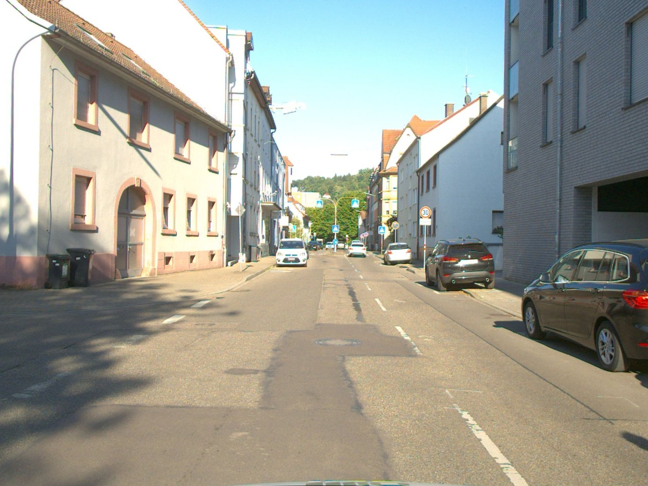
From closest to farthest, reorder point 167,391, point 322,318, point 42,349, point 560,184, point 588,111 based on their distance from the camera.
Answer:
point 167,391 < point 42,349 < point 322,318 < point 588,111 < point 560,184

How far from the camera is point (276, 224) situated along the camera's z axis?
68555 millimetres

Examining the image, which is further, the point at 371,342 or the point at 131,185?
the point at 131,185

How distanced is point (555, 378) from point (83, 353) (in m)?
6.14

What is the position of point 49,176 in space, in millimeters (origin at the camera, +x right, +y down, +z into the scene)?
(-7610, -1748, 18127)

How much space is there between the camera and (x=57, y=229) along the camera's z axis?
1856 centimetres

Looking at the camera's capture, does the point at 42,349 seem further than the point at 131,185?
No

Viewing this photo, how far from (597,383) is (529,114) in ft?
56.7

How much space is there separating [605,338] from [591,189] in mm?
11338

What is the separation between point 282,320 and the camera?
41.6 feet

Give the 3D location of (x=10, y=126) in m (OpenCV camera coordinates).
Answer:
(-8.54, -3.03, 17.79)

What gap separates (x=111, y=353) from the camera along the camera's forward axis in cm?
887

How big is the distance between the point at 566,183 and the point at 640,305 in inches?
494

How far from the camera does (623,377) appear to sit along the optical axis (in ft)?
26.1

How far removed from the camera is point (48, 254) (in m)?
18.1

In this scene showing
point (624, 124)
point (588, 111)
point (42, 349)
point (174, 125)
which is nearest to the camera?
point (42, 349)

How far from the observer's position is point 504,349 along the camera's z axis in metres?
10.0

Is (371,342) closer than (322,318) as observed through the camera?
Yes

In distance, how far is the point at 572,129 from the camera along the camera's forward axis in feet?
63.2

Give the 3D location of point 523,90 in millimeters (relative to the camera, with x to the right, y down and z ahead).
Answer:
(7368, -5378, 24205)

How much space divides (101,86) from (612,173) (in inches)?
604

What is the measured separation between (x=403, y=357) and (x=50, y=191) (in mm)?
13026

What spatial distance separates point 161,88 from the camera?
2437 cm
